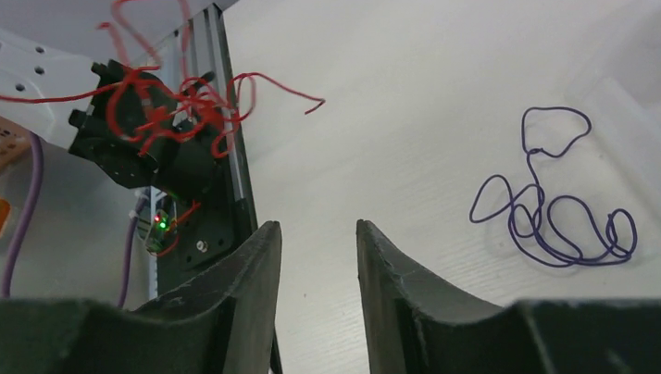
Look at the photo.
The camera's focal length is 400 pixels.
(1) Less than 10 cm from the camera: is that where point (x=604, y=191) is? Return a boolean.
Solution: False
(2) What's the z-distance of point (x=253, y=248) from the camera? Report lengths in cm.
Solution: Approx. 11.1 cm.
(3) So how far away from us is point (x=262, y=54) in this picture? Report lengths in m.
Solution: Approx. 0.485 m.
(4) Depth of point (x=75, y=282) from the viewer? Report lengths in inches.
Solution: Approx. 18.5 in.
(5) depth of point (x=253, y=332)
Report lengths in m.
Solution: Approx. 0.088 m.
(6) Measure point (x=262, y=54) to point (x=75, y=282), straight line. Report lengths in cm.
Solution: Approx. 35.6 cm.
